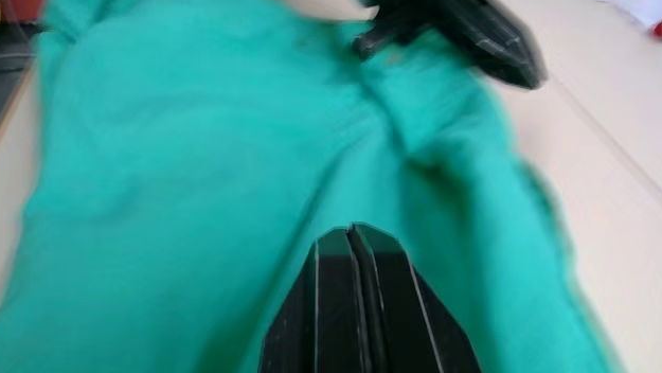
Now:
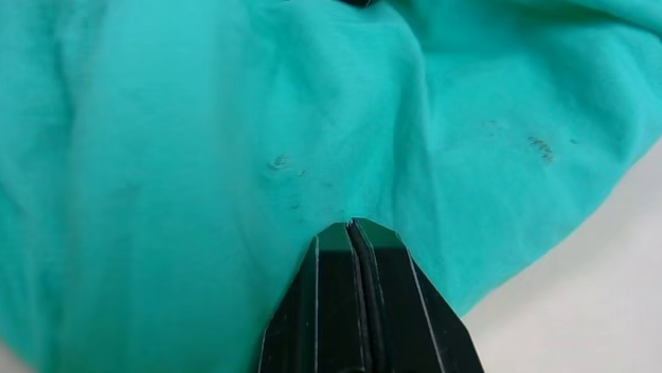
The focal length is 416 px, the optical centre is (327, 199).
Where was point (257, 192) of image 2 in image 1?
[311, 205]
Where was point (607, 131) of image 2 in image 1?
[548, 236]
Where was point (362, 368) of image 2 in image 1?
on the gripper
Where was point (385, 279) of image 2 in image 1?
on the gripper
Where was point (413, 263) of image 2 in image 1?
on the gripper
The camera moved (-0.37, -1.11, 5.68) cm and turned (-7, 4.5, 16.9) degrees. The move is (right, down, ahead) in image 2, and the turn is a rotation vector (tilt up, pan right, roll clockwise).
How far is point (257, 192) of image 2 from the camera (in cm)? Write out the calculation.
Same point in image 1: (311, 205)
Lens distortion: small
Without the rotation = (311, 205) rotated by (7, -4.5, -16.9) degrees = (273, 164)
Disparity in y = 164 − 192 = -28 px
Pixels from centre = 164 − 199 = -35 px
Depth = (focal length × move down − pixels from centre × move ahead) / disparity = (416 × (-1.11) − (-35) × 5.68) / (-28) = (-461.76 − (-198.8)) / (-28) = -262.96 / (-28) = 9.4 cm
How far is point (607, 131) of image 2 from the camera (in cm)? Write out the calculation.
Same point in image 1: (548, 236)
Lens distortion: small
Without the rotation = (548, 236) rotated by (7, -4.5, -16.9) degrees = (503, 126)
Disparity in x = 503 − 607 = -104 px
Pixels from centre = 503 − 327 = 176 px
Depth = (focal length × move right − pixels from centre × move ahead) / disparity = (416 × (-0.37) − 176 × 5.68) / (-104) = (-153.92 − 999.68) / (-104) = -1153.6 / (-104) = 11.1 cm
